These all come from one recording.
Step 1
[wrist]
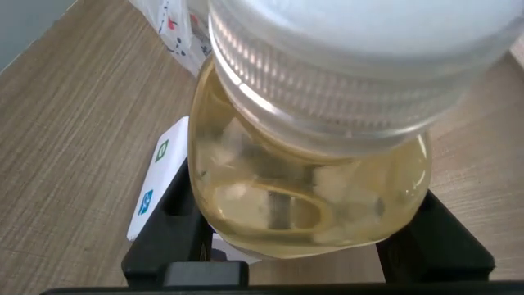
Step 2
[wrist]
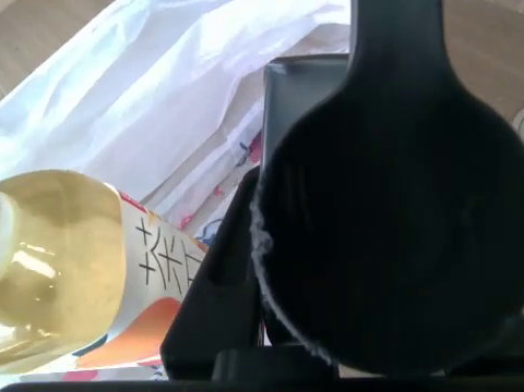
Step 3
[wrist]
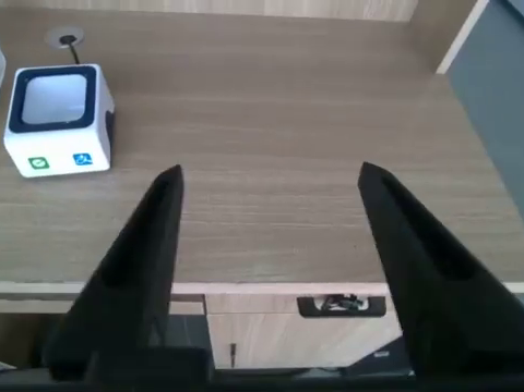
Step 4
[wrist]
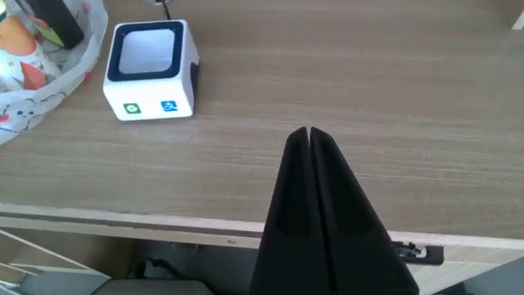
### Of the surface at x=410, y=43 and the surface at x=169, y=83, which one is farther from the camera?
The surface at x=410, y=43 lies farther out.

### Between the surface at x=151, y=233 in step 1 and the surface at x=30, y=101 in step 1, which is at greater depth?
The surface at x=30, y=101 in step 1.

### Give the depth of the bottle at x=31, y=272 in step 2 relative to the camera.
The bottle at x=31, y=272 in step 2 sits about 10 cm away.

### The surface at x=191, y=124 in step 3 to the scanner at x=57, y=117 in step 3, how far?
Looks like 15 cm.

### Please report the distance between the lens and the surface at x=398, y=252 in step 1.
It's 8 cm away.

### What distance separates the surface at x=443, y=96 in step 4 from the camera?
It's 42 cm away.

